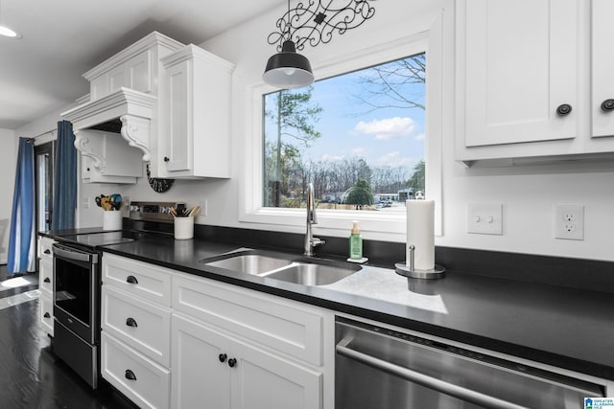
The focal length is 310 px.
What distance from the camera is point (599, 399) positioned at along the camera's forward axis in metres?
0.63

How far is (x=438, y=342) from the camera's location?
804 mm

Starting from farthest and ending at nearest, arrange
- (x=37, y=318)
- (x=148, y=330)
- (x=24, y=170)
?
(x=24, y=170)
(x=37, y=318)
(x=148, y=330)

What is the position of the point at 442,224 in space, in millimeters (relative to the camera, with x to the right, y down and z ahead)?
(617, 92, 1413)

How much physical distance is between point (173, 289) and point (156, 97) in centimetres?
144

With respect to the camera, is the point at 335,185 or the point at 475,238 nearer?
the point at 475,238

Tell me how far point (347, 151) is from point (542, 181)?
98 centimetres

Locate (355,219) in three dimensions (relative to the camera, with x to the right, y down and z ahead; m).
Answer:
(0.26, 0.08, 1.68)

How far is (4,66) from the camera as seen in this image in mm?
2883

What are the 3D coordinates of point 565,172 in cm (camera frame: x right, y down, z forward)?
(95, -12, 115)

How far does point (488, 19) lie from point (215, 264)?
159 centimetres

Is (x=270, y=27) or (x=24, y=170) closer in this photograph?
(x=270, y=27)

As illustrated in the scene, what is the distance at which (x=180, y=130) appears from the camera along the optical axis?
210 cm

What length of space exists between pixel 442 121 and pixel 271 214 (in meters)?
1.17

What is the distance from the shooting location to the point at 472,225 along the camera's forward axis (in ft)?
4.41

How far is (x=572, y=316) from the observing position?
0.86m

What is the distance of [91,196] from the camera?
381 cm

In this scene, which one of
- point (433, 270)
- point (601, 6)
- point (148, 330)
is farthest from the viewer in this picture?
point (148, 330)

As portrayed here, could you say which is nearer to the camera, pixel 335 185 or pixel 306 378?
pixel 306 378

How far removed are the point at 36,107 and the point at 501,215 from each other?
5.48m

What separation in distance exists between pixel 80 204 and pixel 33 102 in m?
1.40

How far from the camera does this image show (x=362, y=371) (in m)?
0.92

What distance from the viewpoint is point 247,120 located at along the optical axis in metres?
2.18
